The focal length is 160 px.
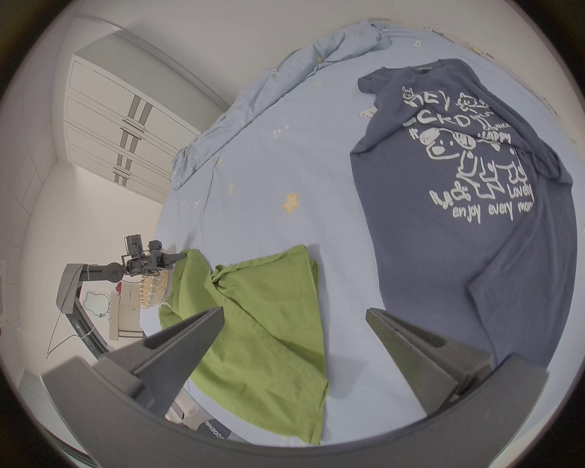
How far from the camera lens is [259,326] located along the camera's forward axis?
21.2 cm

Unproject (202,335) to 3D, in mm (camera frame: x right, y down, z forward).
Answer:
(-46, 51, 65)

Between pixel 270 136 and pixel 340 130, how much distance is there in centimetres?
21.0

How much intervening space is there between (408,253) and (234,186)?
40.1 cm

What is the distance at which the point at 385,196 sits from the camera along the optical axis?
6.81 inches

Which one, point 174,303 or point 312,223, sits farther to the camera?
point 174,303

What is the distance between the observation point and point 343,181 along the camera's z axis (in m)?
0.218

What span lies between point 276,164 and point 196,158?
0.678 meters

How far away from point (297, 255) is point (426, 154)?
0.728 feet

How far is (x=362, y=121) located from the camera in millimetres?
231

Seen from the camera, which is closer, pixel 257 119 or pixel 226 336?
pixel 226 336

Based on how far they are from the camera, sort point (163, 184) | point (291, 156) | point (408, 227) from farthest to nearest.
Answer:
point (163, 184)
point (291, 156)
point (408, 227)

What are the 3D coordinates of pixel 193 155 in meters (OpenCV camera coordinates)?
(-0.556, -0.446, 0.750)

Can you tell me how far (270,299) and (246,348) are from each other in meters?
0.089

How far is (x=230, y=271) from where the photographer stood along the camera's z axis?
262mm

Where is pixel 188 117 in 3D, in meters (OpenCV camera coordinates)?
(-0.825, -0.925, 0.936)

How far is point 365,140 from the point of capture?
0.207 m

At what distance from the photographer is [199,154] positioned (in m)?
0.700

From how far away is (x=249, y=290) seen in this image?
0.223 meters

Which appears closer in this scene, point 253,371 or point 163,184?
point 253,371

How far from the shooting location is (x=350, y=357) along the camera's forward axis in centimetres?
13.9

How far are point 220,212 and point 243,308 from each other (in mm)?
262

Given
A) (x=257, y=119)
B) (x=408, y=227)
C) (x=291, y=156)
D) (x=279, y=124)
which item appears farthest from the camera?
(x=257, y=119)
